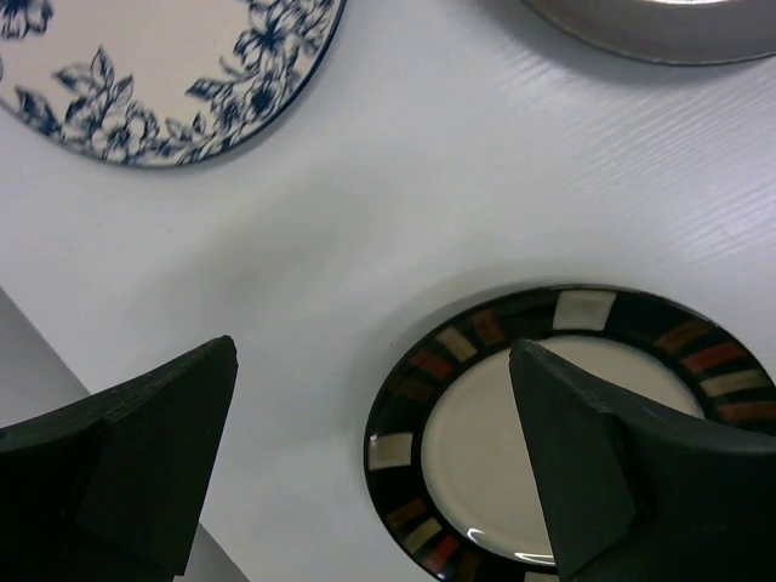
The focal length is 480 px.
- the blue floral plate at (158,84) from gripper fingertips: 180 mm.
